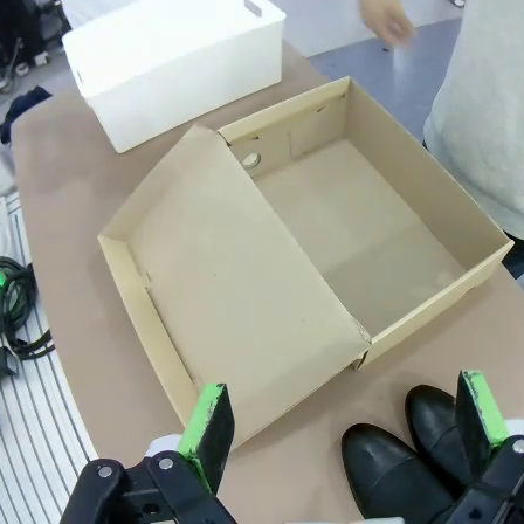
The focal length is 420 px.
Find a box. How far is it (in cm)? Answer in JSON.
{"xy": [228, 275], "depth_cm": 47.6}
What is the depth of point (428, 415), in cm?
43.4
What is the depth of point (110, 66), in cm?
70.1
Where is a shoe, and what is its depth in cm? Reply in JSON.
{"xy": [392, 483], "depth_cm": 38.9}
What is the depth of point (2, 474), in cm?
50.6
